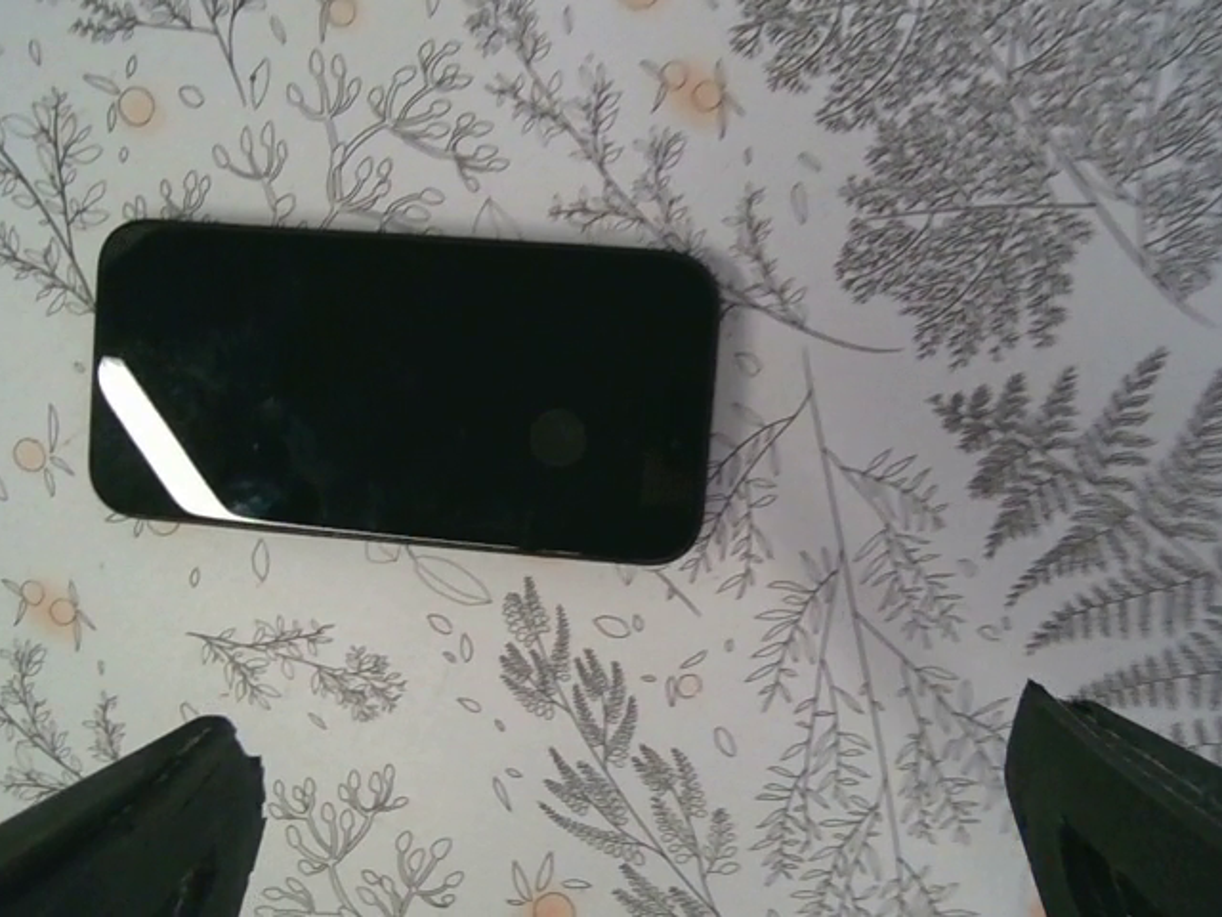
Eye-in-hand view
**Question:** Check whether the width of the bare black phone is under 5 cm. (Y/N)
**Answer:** N

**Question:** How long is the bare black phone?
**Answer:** End to end, the bare black phone spans about 14.6 cm.

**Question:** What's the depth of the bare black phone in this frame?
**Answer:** As far as I can tell, the bare black phone is 18.9 cm from the camera.

